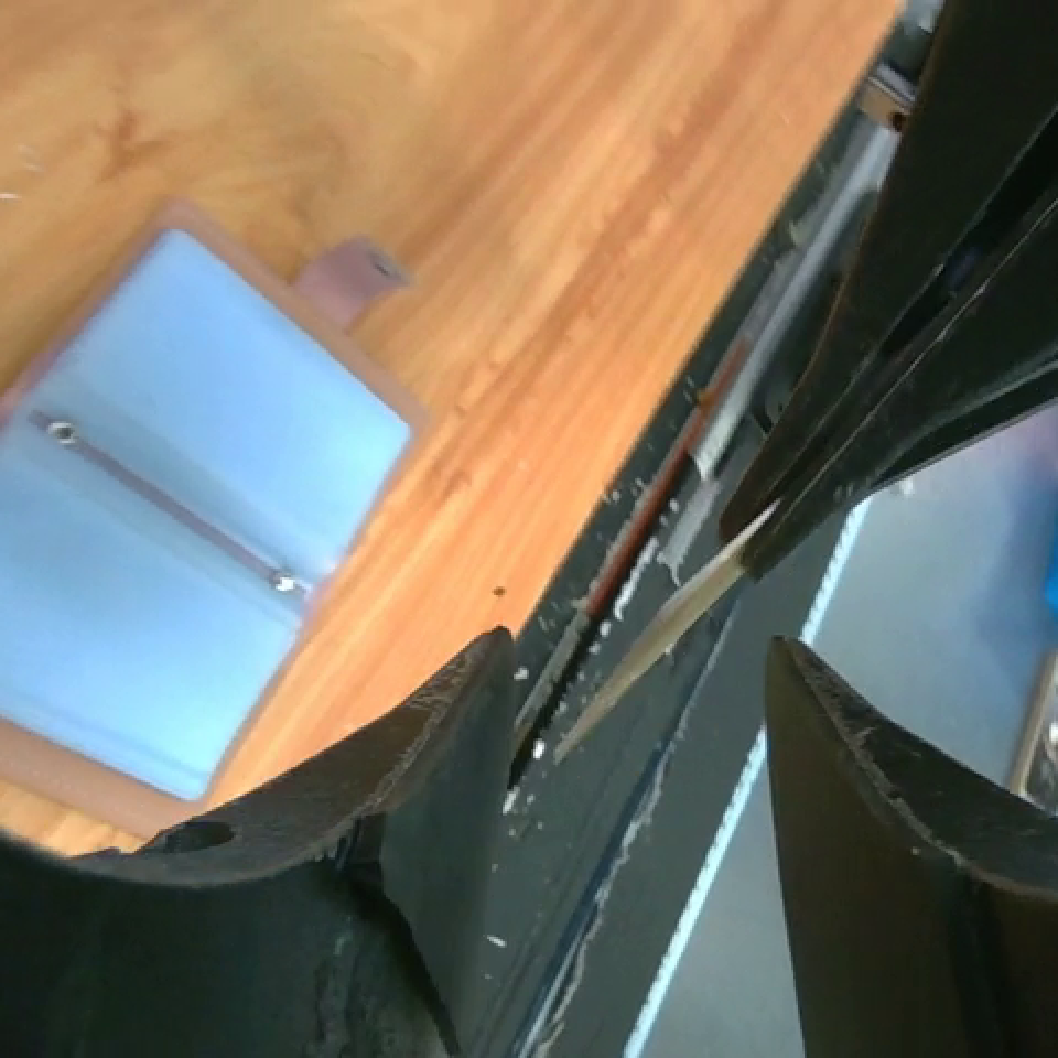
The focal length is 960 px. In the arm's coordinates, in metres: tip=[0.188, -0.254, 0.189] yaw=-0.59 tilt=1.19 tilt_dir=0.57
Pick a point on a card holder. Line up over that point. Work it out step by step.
Card holder: at (62, 627)
Spot straight below the gripper: (206, 645)
Offset right in the image ≈ -0.037 m
Offset up in the image ≈ 0.004 m
Image right, in the arm's axes = (cos(yaw), sin(yaw)) = (cos(-0.59), sin(-0.59)) = (0.831, -0.556)
Image up, in the arm's axes = (-sin(yaw), cos(yaw)) = (0.556, 0.831)
Move = offset right × image right + offset up × image up = -0.037 × (0.831, -0.556) + 0.004 × (0.556, 0.831) = (-0.029, 0.024) m
Target = tip + move = (0.188, -0.254) + (-0.029, 0.024) = (0.159, -0.230) m
Distance to move = √((-0.029)² + 0.024²) = 0.038 m
Lined up already (within 0.02 m)? 0.038 ≥ 0.02, so no
